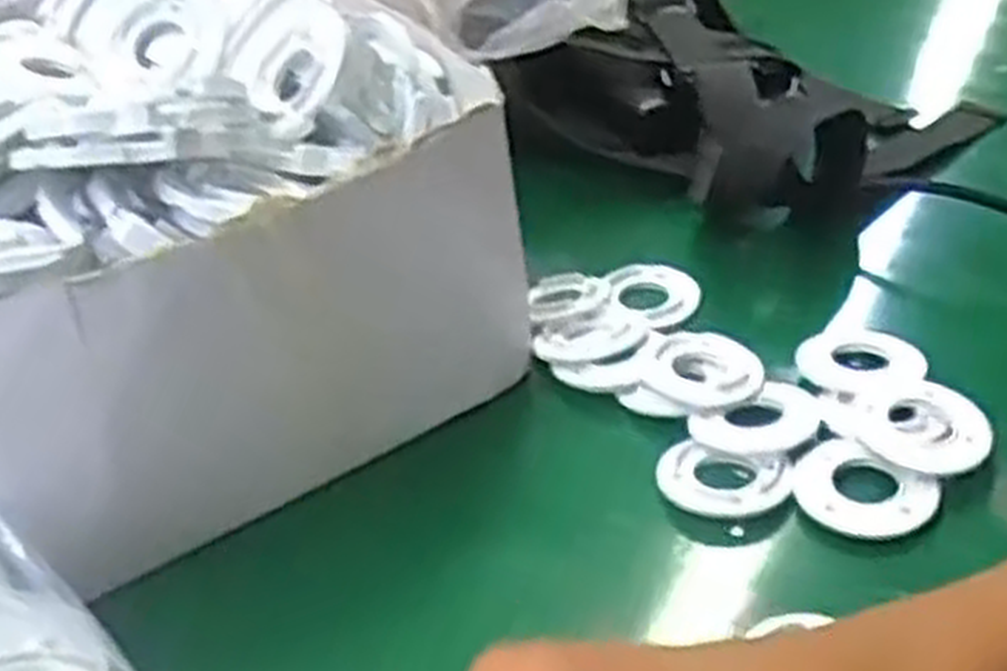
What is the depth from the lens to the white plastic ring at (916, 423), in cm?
38.9
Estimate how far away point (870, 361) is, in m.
0.42
